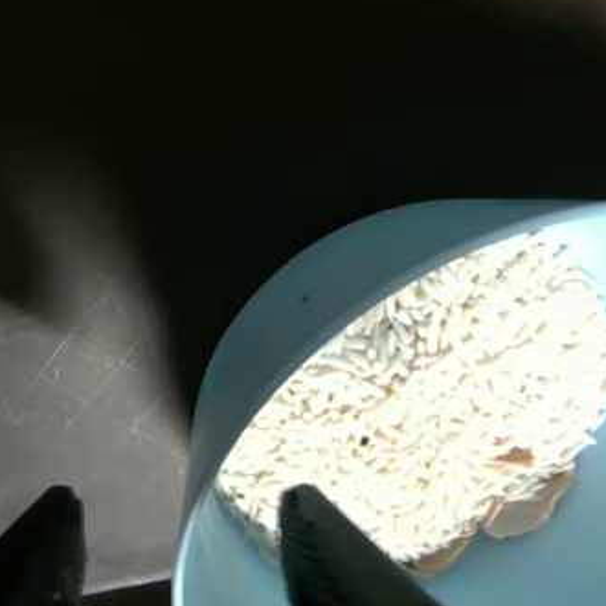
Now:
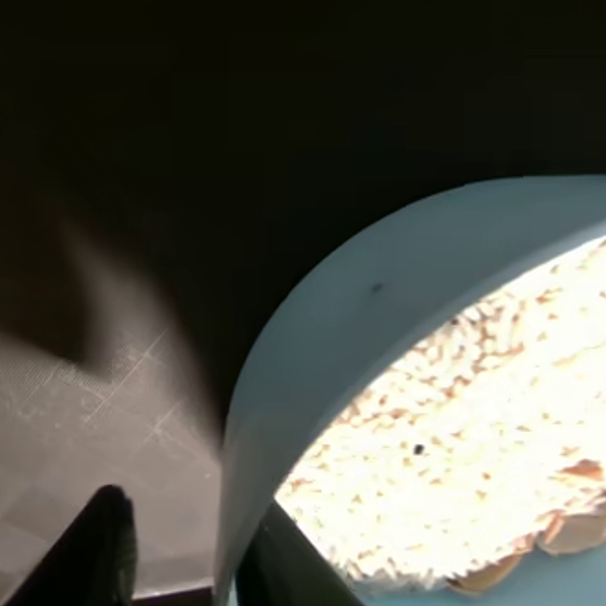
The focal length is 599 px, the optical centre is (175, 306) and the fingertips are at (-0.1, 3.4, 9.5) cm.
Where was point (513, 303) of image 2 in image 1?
[440, 310]
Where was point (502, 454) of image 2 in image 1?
[439, 444]
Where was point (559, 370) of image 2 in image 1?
[485, 367]
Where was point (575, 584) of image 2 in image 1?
[518, 567]
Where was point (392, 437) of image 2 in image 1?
[340, 431]
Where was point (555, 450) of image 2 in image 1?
[488, 440]
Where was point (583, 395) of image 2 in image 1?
[509, 390]
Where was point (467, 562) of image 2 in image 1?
[419, 546]
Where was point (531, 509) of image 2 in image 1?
[471, 495]
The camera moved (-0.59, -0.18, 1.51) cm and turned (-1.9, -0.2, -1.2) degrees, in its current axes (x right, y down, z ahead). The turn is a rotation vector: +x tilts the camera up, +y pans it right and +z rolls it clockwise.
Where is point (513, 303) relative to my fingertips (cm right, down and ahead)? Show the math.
In image 1: (440, 310)
Lens distortion: small
Corrected for the turn = (440, 310) rotated by (1.9, 0.2, 1.2) degrees = (443, 296)
Disparity in x = 443 - 513 = -70 px
Pixels from centre = 443 - 175 = 268 px
Depth = (focal length · move right - pixels from centre · move ahead) / disparity = (599 · (-0.59) - 268 · 1.51) / (-70) = (-353.41 - 404.68) / (-70) = -758.09 / (-70) = 10.8 cm
Right of the camera = (x - centre x) · depth / focal length = (513 - 175) · 10.8 / 599 = 6.1 cm
Down from the camera = (y - centre y) · depth / focal length = (303 - 306) · 10.8 / 599 = -0.1 cm
From the fingertips = (right, down, depth) - fingertips = (6.1, -0.1, 10.8) - (-0.1, 3.4, 9.5) = (6.2, -3.5, 1.3) cm
If I closed now, would that point be between the fingertips? no
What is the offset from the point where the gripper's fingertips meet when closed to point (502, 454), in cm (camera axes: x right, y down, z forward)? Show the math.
In image 1: (439, 444)
Lens distortion: small
Corrected for the turn = (439, 444) rotated by (1.9, 0.2, 1.2) degrees = (437, 429)
Disparity in x = 437 - 502 = -65 px
Pixels from centre = 437 - 175 = 262 px
Depth = (focal length · move right - pixels from centre · move ahead) / disparity = (599 · (-0.59) - 262 · 1.51) / (-65) = (-353.41 - 395.62) / (-65) = -749.03 / (-65) = 11.5 cm
Right of the camera = (x - centre x) · depth / focal length = (502 - 175) · 11.5 / 599 = 6.3 cm
Down from the camera = (y - centre y) · depth / focal length = (454 - 306) · 11.5 / 599 = 2.8 cm
From the fingertips = (right, down, depth) - fingertips = (6.3, 2.8, 11.5) - (-0.1, 3.4, 9.5) = (6.4, -0.6, 2.0) cm
If I closed now, would that point be between the fingertips? no
